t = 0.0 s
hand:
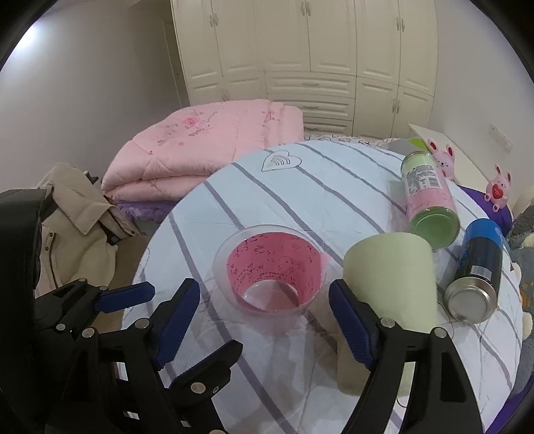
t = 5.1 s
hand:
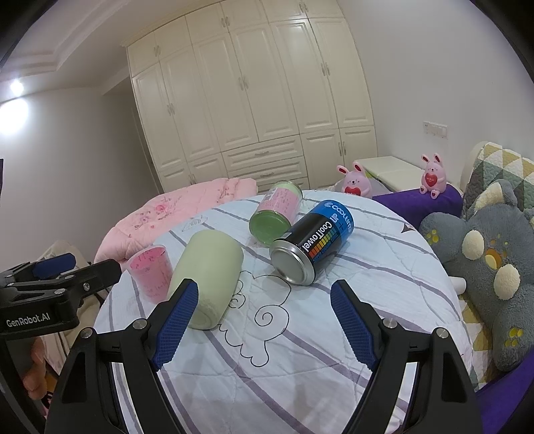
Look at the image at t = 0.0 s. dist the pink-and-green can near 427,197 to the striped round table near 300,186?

About 165 mm, straight-line.

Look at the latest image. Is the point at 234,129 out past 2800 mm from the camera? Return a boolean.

false

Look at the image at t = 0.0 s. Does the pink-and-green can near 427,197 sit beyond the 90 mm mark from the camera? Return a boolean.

true

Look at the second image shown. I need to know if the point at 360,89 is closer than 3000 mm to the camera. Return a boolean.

true

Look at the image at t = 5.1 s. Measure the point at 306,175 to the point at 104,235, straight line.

They're about 2595 mm apart.

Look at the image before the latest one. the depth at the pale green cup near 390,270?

It's 109 mm away.

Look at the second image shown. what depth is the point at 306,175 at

The point at 306,175 sits about 2021 mm away.

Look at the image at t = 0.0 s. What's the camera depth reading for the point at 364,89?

1325 mm from the camera.

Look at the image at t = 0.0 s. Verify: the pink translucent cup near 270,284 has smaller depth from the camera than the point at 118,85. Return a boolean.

true

